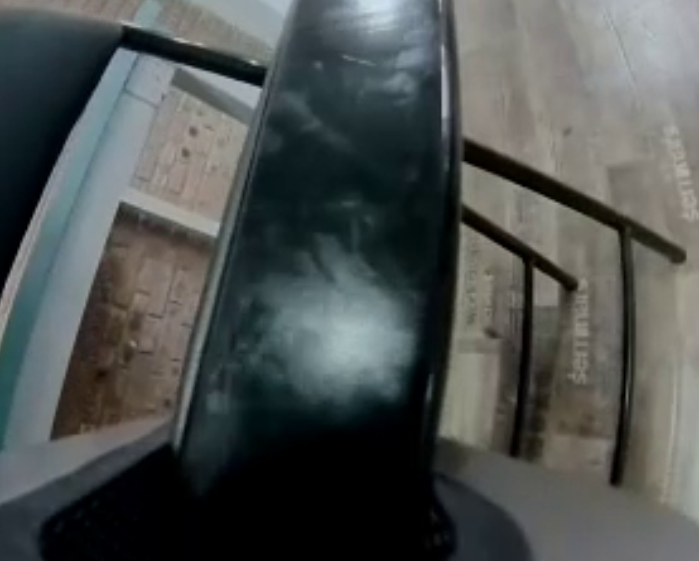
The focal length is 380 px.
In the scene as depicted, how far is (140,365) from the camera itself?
1083 mm

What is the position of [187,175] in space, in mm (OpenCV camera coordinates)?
(-563, -369, 1223)

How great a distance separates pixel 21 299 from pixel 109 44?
26.6 cm

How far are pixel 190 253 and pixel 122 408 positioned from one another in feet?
1.841

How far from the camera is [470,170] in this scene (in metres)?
0.886

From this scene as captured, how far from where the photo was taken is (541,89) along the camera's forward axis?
0.787 meters

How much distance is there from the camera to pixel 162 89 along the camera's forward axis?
41.7cm

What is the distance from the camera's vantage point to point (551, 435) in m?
0.627

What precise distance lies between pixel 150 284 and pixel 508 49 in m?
1.244

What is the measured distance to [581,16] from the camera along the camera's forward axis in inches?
28.68

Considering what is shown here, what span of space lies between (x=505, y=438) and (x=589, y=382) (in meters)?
0.171

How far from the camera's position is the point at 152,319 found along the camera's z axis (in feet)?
3.668

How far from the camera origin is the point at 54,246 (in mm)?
314

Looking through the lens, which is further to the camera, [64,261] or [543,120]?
[543,120]

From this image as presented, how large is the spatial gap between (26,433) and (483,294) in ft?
2.590

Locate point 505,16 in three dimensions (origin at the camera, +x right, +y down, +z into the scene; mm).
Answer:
(459, -686, 892)

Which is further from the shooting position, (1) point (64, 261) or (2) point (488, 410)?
(2) point (488, 410)

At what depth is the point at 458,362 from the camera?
796mm

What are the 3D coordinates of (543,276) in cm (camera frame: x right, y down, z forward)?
(36.5, -0.2, 71.2)

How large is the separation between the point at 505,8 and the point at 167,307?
135.7 centimetres
